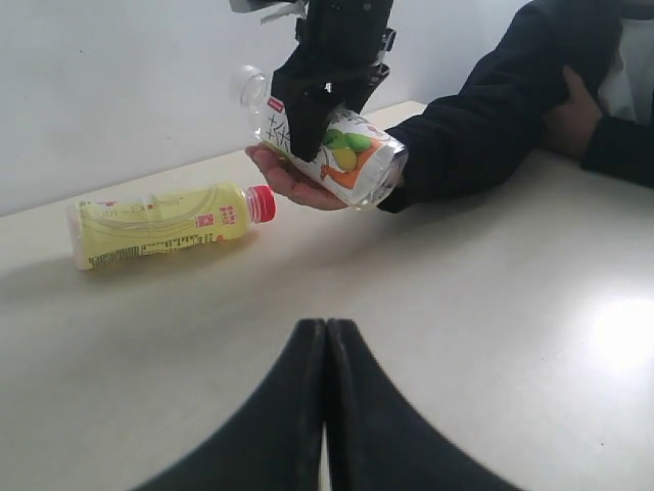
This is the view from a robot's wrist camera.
* **the red cap/the surface at (414, 21) closer to camera:** the red cap
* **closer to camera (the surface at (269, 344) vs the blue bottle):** no blue bottle visible
* **distance from camera to the surface at (463, 385):** 389mm
